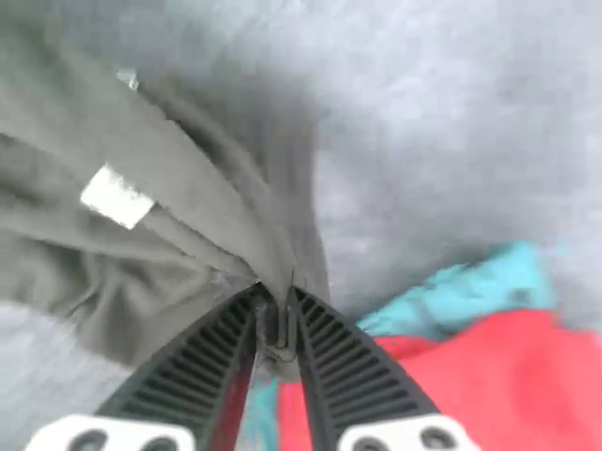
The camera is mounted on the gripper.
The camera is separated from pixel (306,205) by 225 millimeters.
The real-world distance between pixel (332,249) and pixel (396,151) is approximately 64 millimeters.
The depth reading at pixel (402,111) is 223 millimeters.
